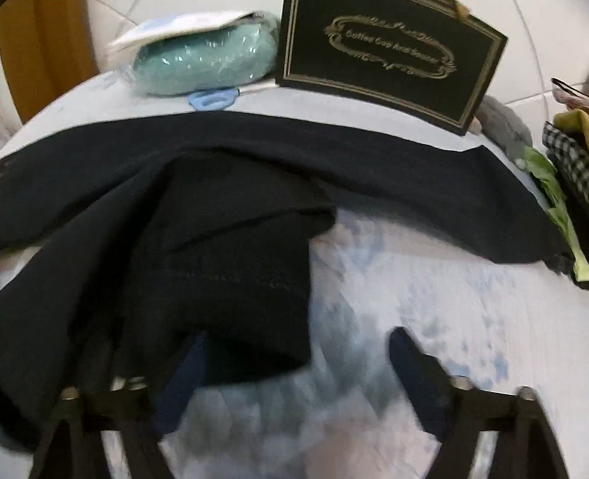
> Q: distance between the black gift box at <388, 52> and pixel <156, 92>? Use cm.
About 29.6 cm.
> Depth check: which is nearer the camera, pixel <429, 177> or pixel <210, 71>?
Pixel <429, 177>.
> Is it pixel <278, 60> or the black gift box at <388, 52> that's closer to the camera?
The black gift box at <388, 52>.
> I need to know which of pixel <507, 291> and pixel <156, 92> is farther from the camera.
Pixel <156, 92>.
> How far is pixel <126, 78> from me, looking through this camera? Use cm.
About 26.2 cm.
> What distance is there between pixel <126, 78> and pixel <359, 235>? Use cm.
About 38.2 cm.
